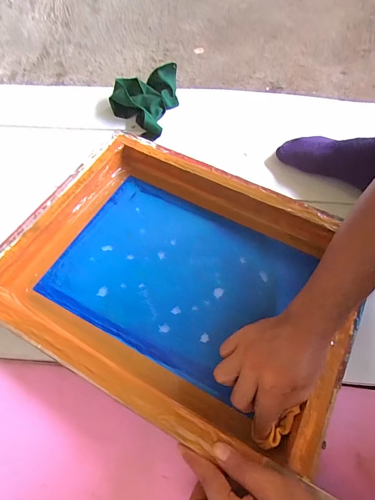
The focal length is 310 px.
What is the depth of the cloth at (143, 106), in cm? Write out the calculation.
Edges: (155, 69), (154, 140)
Actual span ≈ 14.8 cm
Span in pixels = sqrt((155 - 154)^2 + (140 - 69)^2) = 71 px
Distance = focal length * actual span / span in pixels = 310 * 14.8 / 71 = 64.6 cm
